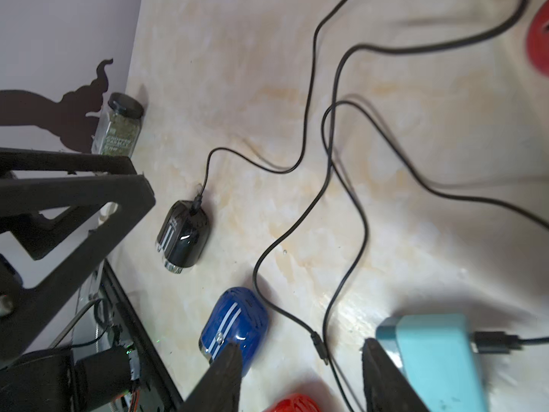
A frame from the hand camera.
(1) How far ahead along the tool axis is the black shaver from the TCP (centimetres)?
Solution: 16.4 cm
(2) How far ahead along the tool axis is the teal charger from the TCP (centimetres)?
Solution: 1.8 cm
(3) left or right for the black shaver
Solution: left
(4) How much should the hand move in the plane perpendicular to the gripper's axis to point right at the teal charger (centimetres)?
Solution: right by 6.7 cm and down by 3.2 cm
